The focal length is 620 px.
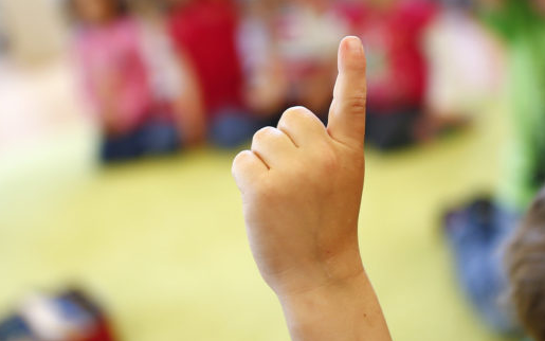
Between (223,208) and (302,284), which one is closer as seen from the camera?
(302,284)

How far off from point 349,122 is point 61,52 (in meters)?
3.83

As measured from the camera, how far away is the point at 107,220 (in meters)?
1.74

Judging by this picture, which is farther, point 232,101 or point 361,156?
point 232,101

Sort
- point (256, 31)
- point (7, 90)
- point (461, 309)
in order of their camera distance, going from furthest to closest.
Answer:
point (7, 90), point (256, 31), point (461, 309)

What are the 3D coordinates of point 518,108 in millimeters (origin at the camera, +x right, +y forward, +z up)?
(474, 1197, 121)

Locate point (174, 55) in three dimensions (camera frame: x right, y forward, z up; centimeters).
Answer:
(-35, 221, 42)

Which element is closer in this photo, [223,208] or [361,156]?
[361,156]

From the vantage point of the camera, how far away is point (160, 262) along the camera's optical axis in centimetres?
146

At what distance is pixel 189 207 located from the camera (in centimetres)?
168

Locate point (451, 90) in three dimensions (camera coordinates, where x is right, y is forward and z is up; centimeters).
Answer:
(59, 203, 26)

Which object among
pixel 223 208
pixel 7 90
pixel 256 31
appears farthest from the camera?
pixel 7 90

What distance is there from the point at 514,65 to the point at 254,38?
1120mm

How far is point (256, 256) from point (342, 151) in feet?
0.23

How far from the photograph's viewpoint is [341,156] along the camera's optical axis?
0.99 ft

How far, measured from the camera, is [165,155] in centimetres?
211

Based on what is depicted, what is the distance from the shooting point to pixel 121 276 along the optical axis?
4.74 feet

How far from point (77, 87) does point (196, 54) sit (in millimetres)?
1096

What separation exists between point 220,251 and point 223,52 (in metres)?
1.02

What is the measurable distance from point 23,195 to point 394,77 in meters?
1.23

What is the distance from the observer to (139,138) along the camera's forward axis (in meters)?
2.17

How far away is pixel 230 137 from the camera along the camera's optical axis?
6.61 feet

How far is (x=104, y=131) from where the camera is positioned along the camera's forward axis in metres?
2.20
